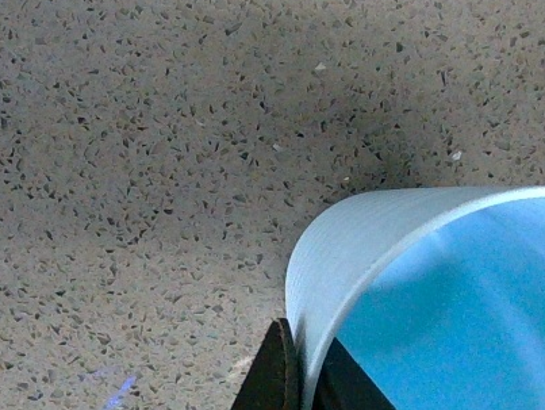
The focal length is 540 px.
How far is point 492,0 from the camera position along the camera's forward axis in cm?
17.9

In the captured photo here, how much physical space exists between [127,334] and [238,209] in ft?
0.169

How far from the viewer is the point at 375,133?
0.568 ft

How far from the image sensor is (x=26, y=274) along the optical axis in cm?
15.8

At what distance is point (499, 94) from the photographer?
0.178 m

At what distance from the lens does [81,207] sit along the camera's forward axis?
6.32 inches

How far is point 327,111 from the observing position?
0.171m

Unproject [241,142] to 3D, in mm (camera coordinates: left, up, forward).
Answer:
(10, 19, 168)

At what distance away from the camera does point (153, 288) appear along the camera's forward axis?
0.163 metres

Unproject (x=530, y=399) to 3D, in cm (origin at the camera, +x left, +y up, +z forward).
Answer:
(-6.1, -4.6, 12.8)

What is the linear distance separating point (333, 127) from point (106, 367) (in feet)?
0.336

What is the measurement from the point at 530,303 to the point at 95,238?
12.2 cm

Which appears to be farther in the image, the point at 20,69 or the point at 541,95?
the point at 541,95

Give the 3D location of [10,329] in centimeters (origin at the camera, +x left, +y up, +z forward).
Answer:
(7.9, -3.8, 15.7)

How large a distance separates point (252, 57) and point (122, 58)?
0.130 feet

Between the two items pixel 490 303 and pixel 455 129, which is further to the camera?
pixel 455 129

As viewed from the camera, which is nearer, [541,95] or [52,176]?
[52,176]

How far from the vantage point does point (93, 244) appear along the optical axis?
161mm

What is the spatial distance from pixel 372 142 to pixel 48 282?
0.358ft

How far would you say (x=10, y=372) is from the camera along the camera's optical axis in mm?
157

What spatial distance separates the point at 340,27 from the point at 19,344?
0.456ft
